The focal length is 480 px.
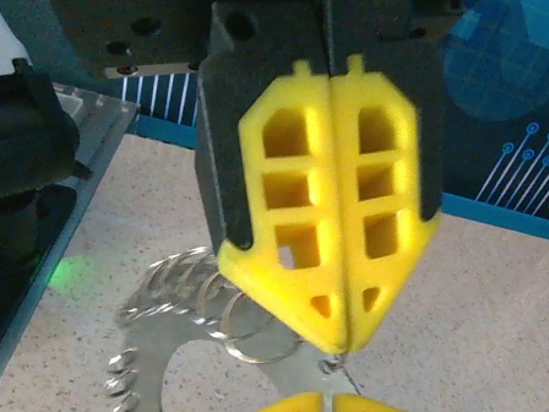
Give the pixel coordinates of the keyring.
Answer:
(244, 314)

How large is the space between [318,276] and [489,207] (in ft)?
2.342

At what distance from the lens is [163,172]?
21.63 inches

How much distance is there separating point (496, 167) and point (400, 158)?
0.674 meters

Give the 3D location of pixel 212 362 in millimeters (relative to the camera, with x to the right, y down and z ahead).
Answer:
(-47, 119, 364)

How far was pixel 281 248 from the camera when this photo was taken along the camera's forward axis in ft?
0.372

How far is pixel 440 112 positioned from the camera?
0.346ft

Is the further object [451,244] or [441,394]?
[451,244]

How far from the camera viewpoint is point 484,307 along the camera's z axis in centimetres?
51.1

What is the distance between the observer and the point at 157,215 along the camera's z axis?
0.488 metres

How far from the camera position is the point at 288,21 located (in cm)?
9.9

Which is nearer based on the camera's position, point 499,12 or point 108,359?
point 108,359

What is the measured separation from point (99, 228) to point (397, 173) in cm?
39.1

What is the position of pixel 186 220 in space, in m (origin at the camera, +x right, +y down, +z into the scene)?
(-0.087, 0.015, 0.493)

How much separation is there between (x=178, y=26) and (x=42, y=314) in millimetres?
313

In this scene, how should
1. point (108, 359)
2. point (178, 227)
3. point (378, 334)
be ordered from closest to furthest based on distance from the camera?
point (108, 359), point (378, 334), point (178, 227)

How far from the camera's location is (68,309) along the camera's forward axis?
0.370 meters

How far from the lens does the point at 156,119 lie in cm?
65.8
